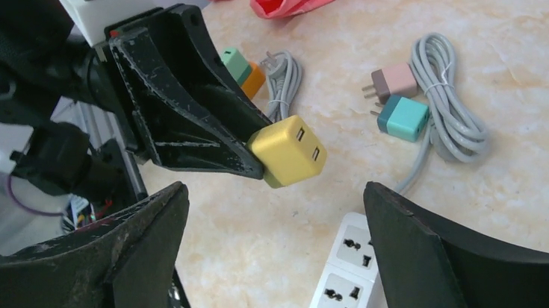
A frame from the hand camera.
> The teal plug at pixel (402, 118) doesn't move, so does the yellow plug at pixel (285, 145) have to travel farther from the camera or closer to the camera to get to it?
farther
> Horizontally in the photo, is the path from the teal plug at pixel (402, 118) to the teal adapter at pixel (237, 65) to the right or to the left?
left
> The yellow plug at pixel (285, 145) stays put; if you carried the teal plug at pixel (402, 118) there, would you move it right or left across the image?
left
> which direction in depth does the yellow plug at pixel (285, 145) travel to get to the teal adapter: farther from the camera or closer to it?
farther
